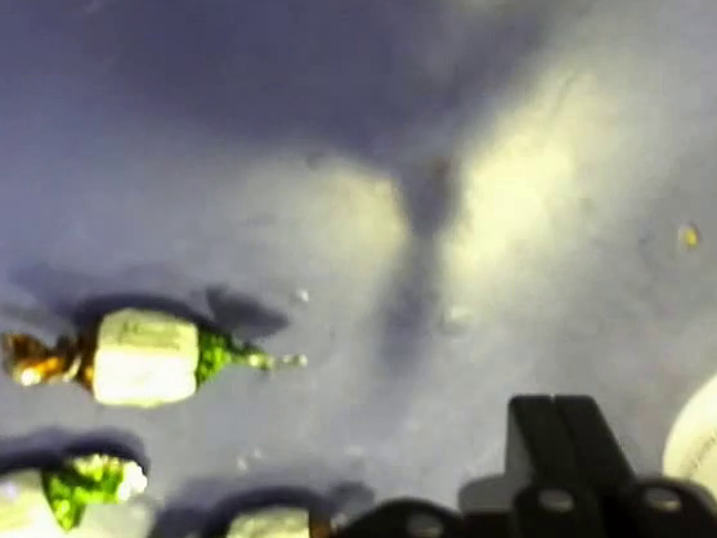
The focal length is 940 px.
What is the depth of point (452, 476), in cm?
24.7
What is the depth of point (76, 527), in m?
0.228
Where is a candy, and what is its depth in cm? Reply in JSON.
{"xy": [144, 357], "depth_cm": 20.2}
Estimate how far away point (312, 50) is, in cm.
18.4
